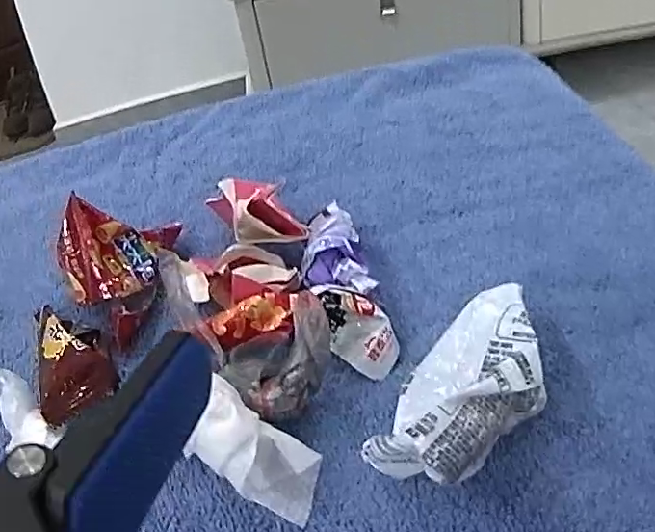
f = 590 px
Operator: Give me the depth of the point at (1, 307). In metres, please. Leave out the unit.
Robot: 0.378
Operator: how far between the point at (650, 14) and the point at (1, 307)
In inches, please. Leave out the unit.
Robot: 59.0
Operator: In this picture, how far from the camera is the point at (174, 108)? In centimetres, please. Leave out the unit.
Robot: 154.2
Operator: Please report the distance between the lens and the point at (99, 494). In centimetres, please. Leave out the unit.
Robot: 7.8
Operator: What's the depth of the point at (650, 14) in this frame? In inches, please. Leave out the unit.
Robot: 48.4
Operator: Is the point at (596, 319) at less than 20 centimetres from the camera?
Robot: nope
